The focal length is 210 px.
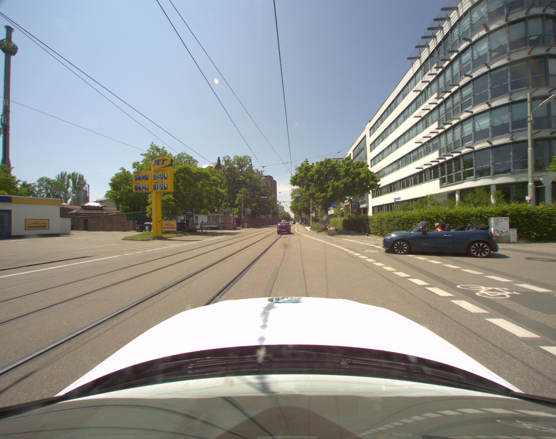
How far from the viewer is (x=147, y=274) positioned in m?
6.33

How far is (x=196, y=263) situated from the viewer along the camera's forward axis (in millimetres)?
7832

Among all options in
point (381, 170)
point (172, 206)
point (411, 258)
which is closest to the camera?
point (411, 258)

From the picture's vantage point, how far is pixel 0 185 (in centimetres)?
3683

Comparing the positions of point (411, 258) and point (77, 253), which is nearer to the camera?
point (411, 258)

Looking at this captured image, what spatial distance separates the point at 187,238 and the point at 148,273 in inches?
683

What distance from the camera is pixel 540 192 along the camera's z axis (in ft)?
52.6

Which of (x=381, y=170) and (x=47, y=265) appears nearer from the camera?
(x=47, y=265)

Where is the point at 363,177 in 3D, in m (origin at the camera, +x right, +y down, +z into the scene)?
(7.93, -3.90, 20.30)

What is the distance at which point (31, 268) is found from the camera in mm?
8028

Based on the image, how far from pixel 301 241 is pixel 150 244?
12.4 m

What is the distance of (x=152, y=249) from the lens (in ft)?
44.4

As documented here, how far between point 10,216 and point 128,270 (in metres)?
28.6

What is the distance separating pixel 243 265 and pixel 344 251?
525cm

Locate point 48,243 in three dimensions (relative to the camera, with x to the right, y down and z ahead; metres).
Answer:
(-20.13, 2.14, 17.97)

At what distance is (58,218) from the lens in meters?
25.4

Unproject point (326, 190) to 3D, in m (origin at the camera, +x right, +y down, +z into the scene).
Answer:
(4.82, -2.96, 22.68)

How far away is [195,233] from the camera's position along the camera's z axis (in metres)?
27.2

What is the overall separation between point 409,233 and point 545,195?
16.0 m

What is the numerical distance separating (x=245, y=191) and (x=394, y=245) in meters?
50.2

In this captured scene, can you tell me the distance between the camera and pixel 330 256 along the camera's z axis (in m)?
8.82

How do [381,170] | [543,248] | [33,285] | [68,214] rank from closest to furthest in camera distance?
1. [33,285]
2. [543,248]
3. [381,170]
4. [68,214]
